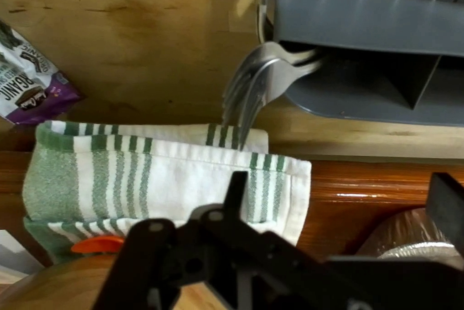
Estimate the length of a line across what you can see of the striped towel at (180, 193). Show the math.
True span ≈ 23.6 cm
Endpoints: (23, 190), (308, 197)
Apparent span = √((308 − 23)² + (197 − 190)²) = 285 px
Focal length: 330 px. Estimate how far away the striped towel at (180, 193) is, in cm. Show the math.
Depth = focal length × true span ÷ apparent span = 330 × 23.6 ÷ 285 = 27.3 cm
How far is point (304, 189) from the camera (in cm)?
29.0
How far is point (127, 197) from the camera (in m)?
0.286
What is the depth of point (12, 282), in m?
0.356
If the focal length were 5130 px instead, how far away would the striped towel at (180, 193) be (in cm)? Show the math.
Depth = focal length × true span ÷ apparent span = 5130 × 23.6 ÷ 285 = 424.8 cm
